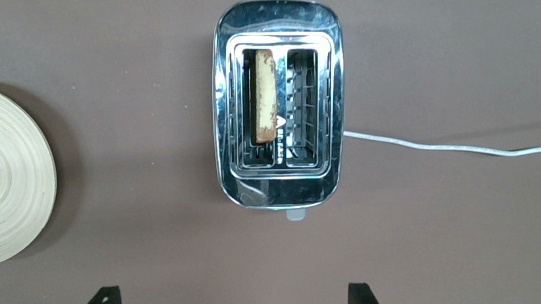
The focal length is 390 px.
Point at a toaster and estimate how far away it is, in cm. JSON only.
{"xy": [277, 56], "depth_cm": 44.5}
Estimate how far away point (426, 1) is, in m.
0.61
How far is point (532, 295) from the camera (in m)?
0.70
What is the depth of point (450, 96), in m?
0.64
